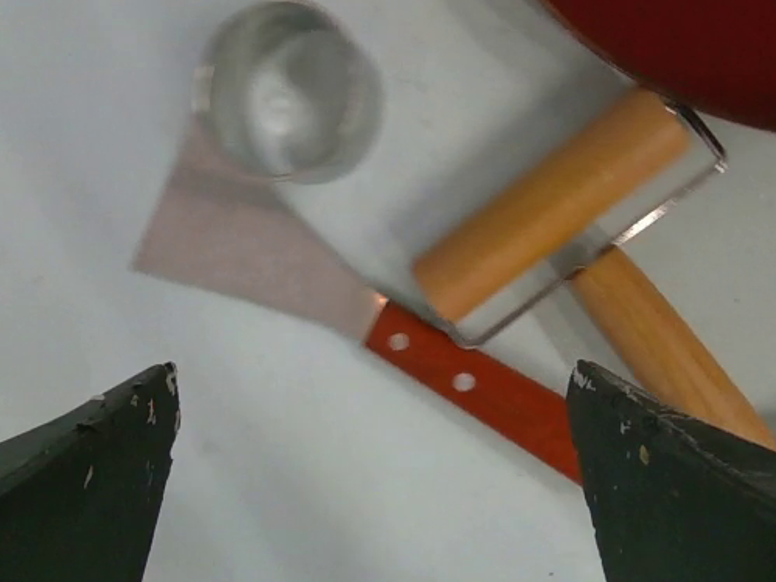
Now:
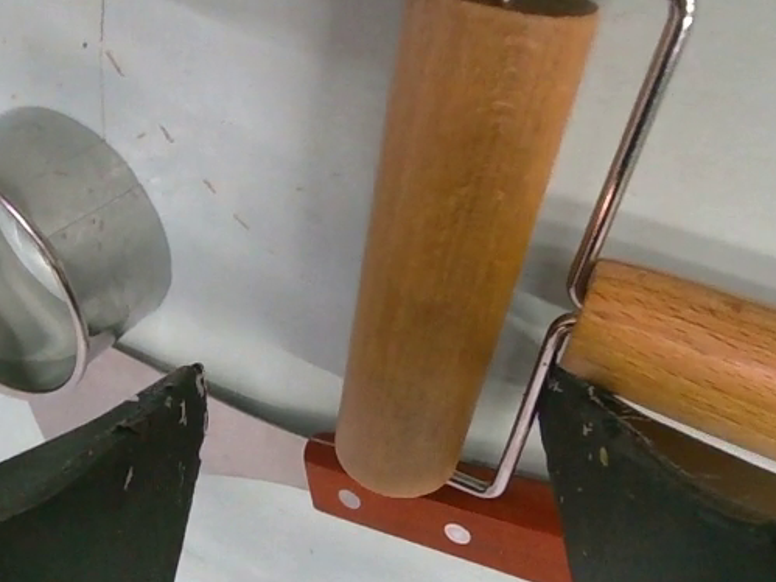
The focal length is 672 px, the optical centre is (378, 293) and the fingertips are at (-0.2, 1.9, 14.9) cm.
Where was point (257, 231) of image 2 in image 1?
[439, 158]
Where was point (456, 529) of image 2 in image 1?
[465, 378]
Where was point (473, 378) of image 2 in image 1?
[516, 268]
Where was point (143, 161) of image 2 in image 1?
[396, 93]
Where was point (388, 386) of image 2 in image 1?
[463, 246]
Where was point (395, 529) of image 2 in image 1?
[420, 373]
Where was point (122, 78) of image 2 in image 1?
[415, 51]
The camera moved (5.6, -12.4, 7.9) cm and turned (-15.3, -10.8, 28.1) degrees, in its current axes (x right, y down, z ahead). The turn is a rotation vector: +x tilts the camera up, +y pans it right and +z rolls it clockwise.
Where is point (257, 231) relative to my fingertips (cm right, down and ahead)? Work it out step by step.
In image 1: (439, 158)
Lens distortion: small
Corrected for the turn = (439, 158) rotated by (15.3, 10.8, -28.1) degrees = (450, -92)
Shift in y = -92 − 231 = -323 px
Pixels from centre = -92 − 293 = -385 px
Depth = (focal length × move down − pixels from centre × move ahead) / shift = (672 × (-12.4) − (-385) × 7.9) / (-323) = (-8332.8 − (-3041.5)) / (-323) = -5291.3 / (-323) = 16.4 cm
Right of the camera = (x − centre x) × depth / focal length = (257 − 378) × 16.4 / 672 = -3.0 cm
Down from the camera = (y − centre y) × depth / focal length = (231 − 293) × 16.4 / 672 = -1.5 cm
Offset = (right, down, depth) − fingertips = (-3.0, -1.5, 16.4) − (-0.2, 1.9, 14.9) = (-2.8, -3.4, 1.5) cm
Is that point where the fingertips would close? no
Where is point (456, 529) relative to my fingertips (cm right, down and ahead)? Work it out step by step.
In image 1: (465, 378)
Lens distortion: small
Corrected for the turn = (465, 378) rotated by (15.3, 10.8, -28.1) degrees = (583, 118)
Shift in y = 118 − 529 = -411 px
Pixels from centre = 118 − 293 = -175 px
Depth = (focal length × move down − pixels from centre × move ahead) / shift = (672 × (-12.4) − (-175) × 7.9) / (-411) = (-8332.8 − (-1382.5)) / (-411) = -6950.3 / (-411) = 16.9 cm
Right of the camera = (x − centre x) × depth / focal length = (456 − 378) × 16.9 / 672 = 2.0 cm
Down from the camera = (y − centre y) × depth / focal length = (529 − 293) × 16.9 / 672 = 5.9 cm
Offset = (right, down, depth) − fingertips = (2.0, 5.9, 16.9) − (-0.2, 1.9, 14.9) = (2.2, 4.0, 2.0) cm
Is that point where the fingertips would close? no
